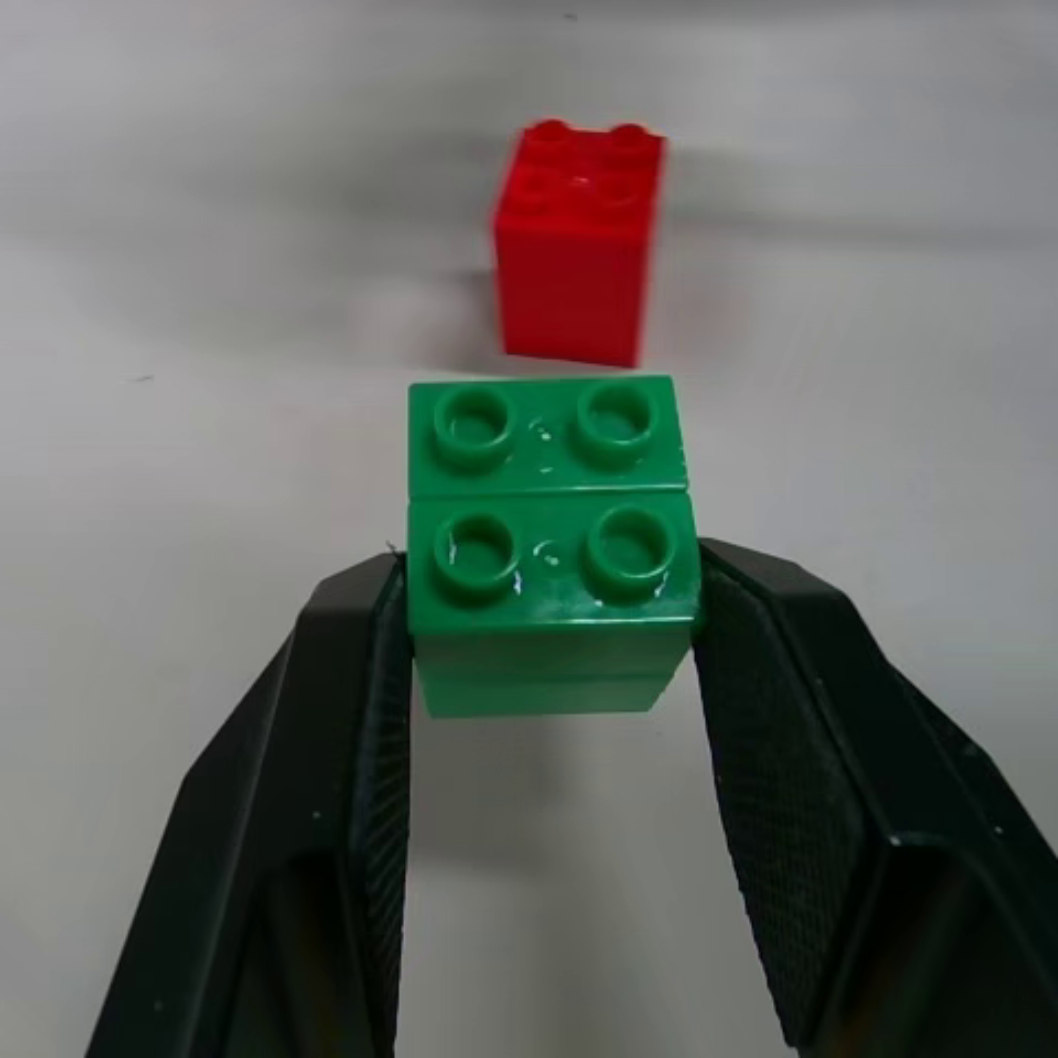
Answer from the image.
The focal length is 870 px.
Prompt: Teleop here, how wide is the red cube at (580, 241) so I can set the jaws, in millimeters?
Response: It's about 30 millimeters across.

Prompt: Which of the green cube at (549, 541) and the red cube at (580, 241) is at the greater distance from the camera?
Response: Farther: the red cube

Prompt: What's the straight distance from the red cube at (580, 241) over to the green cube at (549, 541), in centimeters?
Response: Just about 9.1 centimeters.

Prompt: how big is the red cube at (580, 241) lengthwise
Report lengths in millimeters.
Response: 46 millimeters.

